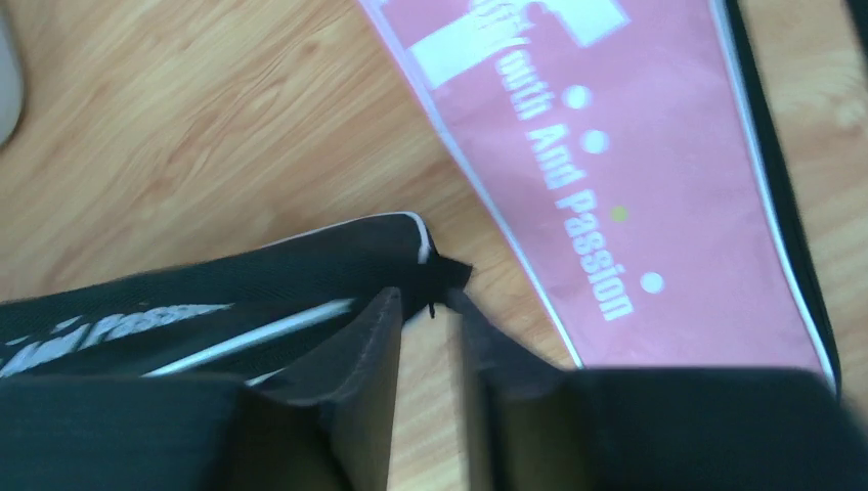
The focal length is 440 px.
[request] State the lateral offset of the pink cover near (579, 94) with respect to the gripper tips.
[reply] 8.3 centimetres right.
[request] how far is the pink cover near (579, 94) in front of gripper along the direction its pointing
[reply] 12.2 centimetres.
